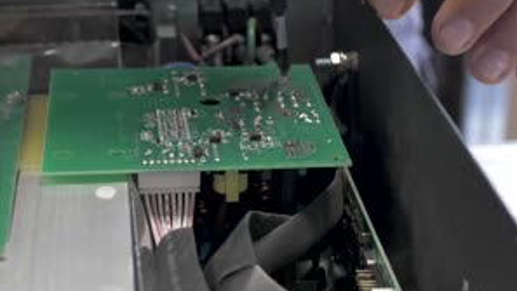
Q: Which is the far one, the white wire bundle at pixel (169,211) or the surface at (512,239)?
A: Of the white wire bundle at pixel (169,211) and the surface at (512,239), the one with the larger depth is the white wire bundle at pixel (169,211).
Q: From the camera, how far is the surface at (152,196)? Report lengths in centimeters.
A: The distance from the camera to the surface at (152,196) is 63.0 cm.
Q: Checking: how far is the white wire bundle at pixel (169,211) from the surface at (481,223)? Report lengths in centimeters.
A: The direct distance between the white wire bundle at pixel (169,211) and the surface at (481,223) works out to 14.6 cm.
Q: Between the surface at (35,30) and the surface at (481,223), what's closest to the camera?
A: Comparing the surface at (35,30) with the surface at (481,223), the nearer to the camera is the surface at (481,223).
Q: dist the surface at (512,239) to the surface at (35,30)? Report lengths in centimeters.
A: Going straight from the surface at (512,239) to the surface at (35,30) covers 31.9 cm.
